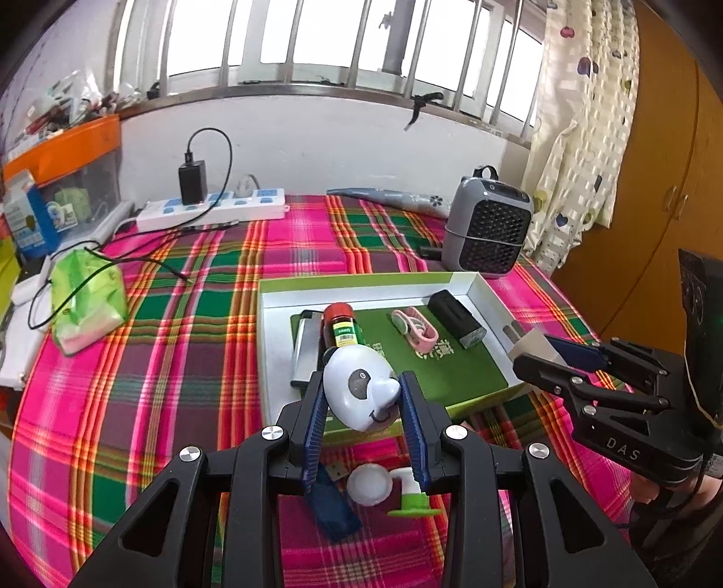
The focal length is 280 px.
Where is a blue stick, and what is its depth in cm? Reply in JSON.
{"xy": [332, 504], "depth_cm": 13.4}
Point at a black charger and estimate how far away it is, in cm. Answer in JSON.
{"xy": [193, 182], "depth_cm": 33.8}
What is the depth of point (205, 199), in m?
0.38
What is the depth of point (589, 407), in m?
0.10
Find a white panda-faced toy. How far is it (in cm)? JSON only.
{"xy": [359, 391], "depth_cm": 10.7}
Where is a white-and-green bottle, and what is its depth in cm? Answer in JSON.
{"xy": [388, 490], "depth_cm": 14.3}
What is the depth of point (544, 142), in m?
0.50
